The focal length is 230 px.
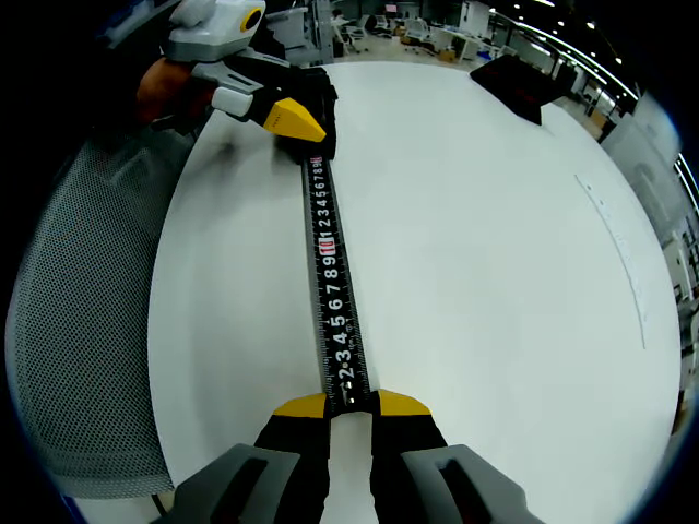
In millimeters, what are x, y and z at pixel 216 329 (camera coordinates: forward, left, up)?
(139, 95, -37)

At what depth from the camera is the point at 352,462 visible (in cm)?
10.7

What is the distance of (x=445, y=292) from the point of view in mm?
147

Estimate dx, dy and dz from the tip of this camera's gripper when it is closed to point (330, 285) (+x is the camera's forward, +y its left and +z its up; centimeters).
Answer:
(0.6, 1.6, 5.7)

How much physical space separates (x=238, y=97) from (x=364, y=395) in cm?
22.1

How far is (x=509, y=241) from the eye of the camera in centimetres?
16.2

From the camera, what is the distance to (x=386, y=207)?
0.17 m

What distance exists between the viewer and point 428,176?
0.19 meters

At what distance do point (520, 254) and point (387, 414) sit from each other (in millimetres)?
166

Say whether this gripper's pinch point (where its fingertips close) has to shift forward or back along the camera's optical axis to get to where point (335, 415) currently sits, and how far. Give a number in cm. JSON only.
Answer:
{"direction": "back", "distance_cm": 2.6}

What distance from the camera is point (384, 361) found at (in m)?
0.13

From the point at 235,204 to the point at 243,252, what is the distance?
5.5cm

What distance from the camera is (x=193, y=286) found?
0.499ft

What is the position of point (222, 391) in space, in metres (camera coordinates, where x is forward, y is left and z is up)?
(0.123, 0.087, -0.076)

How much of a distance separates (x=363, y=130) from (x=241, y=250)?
0.581ft

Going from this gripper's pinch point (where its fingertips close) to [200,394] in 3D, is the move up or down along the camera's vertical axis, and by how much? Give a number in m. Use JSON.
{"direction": "down", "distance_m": 0.021}

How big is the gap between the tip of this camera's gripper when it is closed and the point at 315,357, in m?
0.03

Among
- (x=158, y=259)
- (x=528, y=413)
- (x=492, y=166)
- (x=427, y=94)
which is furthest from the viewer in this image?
(x=427, y=94)

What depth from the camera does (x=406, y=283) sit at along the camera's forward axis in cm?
15.0

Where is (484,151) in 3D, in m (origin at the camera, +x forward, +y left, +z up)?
(0.208, -0.153, 0.146)

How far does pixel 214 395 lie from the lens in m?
0.12

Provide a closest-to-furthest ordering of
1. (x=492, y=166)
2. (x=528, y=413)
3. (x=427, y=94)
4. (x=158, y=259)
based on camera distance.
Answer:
(x=528, y=413) < (x=158, y=259) < (x=492, y=166) < (x=427, y=94)

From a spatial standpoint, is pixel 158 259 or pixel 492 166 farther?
pixel 492 166

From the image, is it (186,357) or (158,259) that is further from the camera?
(158,259)

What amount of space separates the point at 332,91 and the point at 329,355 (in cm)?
21.9

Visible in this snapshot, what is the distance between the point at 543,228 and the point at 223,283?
0.29 m
